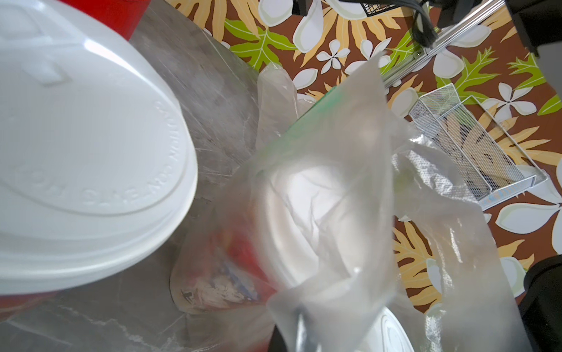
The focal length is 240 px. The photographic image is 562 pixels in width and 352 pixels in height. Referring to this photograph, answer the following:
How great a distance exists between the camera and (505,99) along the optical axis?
57.9 centimetres

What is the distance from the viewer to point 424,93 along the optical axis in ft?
2.37

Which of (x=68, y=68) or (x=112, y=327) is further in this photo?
(x=112, y=327)

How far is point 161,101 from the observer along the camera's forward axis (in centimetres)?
9.8

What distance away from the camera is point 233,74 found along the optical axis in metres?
0.53

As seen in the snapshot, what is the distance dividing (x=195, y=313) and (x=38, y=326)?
0.368ft

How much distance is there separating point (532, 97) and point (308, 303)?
76.4cm

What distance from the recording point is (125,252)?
2.91 inches

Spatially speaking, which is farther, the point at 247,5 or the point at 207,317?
the point at 247,5

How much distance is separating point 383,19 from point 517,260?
0.62 metres

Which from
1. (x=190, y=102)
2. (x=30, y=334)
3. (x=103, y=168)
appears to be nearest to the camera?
(x=103, y=168)

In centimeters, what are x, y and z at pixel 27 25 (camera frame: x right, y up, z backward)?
(-7.2, 4.0, -7.3)

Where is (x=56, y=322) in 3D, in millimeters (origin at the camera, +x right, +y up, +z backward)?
(-161, -98, -177)

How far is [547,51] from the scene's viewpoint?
0.12 meters

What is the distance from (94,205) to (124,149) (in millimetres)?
20

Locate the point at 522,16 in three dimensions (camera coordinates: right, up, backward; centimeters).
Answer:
(13.2, 8.1, -12.7)

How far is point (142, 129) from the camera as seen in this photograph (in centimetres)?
8.7

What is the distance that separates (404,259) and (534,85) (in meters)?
0.51

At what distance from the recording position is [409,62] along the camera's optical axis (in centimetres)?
74.8

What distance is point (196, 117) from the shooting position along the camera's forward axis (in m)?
0.39

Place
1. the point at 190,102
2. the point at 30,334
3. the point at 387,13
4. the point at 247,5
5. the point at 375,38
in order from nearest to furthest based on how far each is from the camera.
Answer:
1. the point at 30,334
2. the point at 190,102
3. the point at 247,5
4. the point at 387,13
5. the point at 375,38

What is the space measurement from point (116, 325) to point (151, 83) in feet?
0.65
